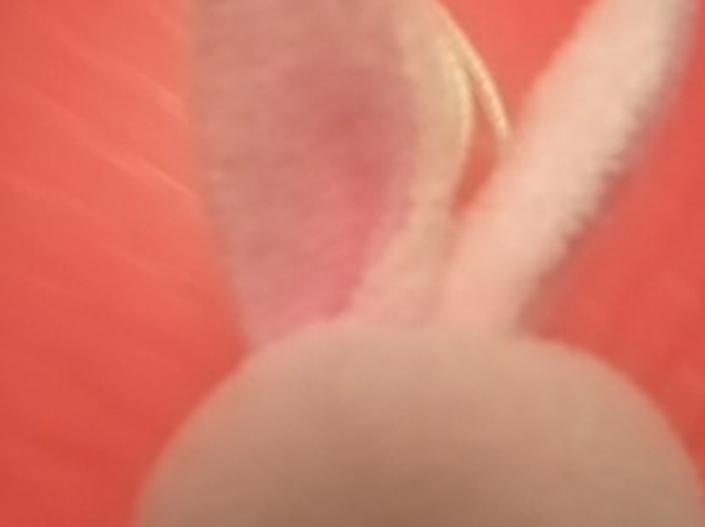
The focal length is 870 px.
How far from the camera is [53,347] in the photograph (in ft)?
0.358

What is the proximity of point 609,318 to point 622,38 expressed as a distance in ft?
0.117

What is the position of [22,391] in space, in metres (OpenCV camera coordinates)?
(-0.041, 0.016, 0.109)

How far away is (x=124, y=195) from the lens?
109 millimetres

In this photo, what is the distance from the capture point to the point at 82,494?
0.358 feet

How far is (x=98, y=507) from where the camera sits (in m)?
0.109

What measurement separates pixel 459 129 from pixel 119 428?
55 mm

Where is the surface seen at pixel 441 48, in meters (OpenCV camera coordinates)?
(0.010, -0.025, 0.102)

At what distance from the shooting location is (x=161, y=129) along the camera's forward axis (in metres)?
0.109

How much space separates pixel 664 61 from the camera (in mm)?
108

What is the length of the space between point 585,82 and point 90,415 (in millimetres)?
73

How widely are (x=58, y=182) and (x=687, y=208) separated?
79mm

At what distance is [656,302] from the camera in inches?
4.32

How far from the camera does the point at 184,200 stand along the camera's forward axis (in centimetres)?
10.9

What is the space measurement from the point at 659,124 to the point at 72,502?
0.088m

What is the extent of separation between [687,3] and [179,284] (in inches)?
2.90

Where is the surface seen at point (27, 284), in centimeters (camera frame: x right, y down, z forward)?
(-3.9, 0.3, 10.9)

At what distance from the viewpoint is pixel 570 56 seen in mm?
108
